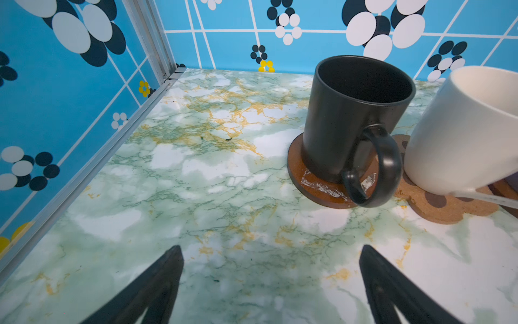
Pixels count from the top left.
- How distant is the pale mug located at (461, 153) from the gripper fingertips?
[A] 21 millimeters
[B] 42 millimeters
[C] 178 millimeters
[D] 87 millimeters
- C
